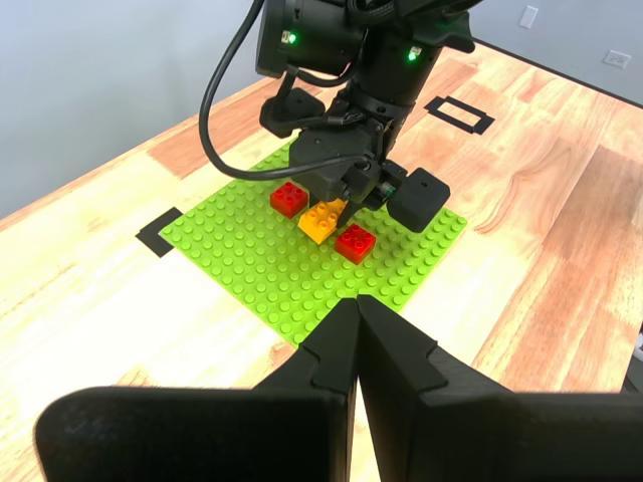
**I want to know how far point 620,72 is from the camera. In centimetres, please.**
221.3 centimetres from the camera.

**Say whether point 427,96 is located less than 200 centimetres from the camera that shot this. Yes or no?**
yes

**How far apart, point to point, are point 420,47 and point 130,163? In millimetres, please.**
Somewhere around 383 millimetres.

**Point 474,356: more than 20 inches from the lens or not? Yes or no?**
no

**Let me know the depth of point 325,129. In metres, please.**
It's 0.310 metres away.

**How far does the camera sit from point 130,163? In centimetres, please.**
Roughly 49.8 centimetres from the viewpoint.

